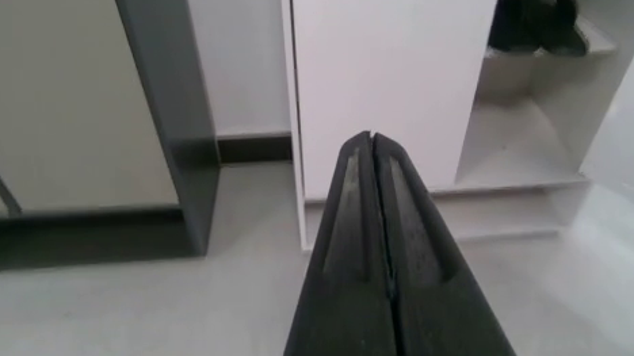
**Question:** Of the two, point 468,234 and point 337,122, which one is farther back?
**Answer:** point 468,234

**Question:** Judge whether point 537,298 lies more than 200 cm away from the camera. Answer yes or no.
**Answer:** no

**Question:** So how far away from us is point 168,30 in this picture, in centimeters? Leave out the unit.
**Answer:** 66.9

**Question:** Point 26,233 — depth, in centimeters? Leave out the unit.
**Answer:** 81.0

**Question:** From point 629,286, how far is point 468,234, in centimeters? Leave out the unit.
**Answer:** 29.7

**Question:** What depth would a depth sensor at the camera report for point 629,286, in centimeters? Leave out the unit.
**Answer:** 77.0

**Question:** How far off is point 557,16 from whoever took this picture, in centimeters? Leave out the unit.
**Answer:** 67.3

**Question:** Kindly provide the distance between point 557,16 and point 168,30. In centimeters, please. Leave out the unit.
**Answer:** 60.3

